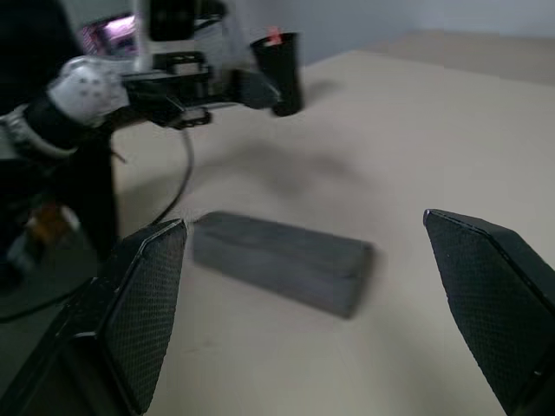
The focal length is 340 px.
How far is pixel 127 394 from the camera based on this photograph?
0.06 meters

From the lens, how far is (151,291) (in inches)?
2.86

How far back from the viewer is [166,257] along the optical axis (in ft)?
0.28

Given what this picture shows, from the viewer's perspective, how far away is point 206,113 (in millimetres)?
314

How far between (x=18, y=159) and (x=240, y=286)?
0.27m

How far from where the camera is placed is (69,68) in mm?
324

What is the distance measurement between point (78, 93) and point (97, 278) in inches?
12.86

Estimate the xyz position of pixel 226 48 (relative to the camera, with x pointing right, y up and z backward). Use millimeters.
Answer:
(-42, 139, -297)

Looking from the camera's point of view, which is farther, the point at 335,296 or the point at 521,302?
the point at 335,296

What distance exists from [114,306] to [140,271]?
0.01m

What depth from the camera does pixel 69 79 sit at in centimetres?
32.2

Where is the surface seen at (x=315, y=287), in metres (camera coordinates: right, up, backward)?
(0.028, -0.056, -0.243)

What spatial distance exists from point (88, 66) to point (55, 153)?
0.10m

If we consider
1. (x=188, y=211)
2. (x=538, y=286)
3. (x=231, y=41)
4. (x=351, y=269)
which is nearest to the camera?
(x=538, y=286)

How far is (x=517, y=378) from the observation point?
64mm

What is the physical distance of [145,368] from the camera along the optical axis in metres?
0.07

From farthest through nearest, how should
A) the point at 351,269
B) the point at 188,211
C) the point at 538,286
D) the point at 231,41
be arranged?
the point at 188,211 → the point at 231,41 → the point at 351,269 → the point at 538,286

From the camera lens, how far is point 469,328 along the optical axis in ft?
0.26

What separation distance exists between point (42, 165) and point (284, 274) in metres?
0.30

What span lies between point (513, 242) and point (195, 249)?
260 mm

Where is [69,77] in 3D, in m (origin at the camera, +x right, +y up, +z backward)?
(-0.195, 0.124, -0.322)

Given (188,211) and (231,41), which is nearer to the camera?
(231,41)

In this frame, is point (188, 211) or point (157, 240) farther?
point (188, 211)
